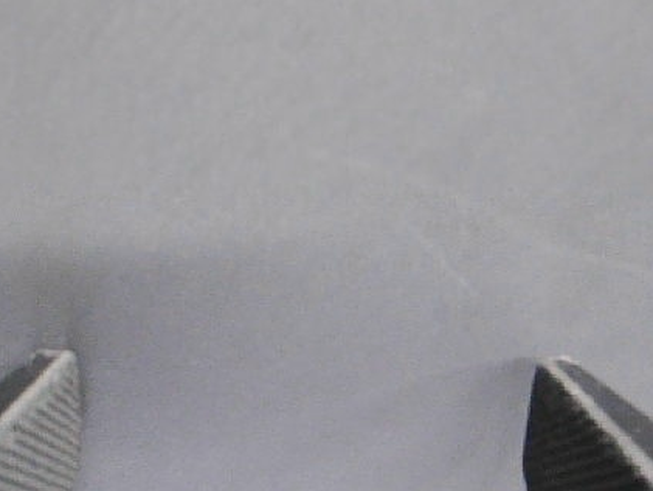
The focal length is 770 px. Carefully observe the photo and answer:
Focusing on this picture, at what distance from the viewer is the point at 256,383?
126 mm

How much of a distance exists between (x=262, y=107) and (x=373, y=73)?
0.02m

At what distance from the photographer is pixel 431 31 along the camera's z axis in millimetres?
105

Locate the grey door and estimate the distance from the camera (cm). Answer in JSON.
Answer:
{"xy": [309, 106], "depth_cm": 10.7}

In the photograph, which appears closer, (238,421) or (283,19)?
(283,19)

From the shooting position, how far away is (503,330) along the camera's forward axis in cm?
12.7

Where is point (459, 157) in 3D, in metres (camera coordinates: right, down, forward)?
(0.020, -0.013, 0.113)

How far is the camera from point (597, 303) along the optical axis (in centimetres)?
12.7

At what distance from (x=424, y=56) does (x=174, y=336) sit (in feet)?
0.19

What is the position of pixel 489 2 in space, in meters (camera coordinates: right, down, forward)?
(0.023, -0.034, 0.107)

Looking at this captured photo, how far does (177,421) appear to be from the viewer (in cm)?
12.7

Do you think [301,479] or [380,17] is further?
[301,479]

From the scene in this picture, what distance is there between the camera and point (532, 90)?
0.11 meters

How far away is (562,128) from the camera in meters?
0.11

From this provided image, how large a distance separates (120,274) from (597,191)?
73 millimetres

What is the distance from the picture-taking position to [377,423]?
0.13m

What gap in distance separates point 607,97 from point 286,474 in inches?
3.14
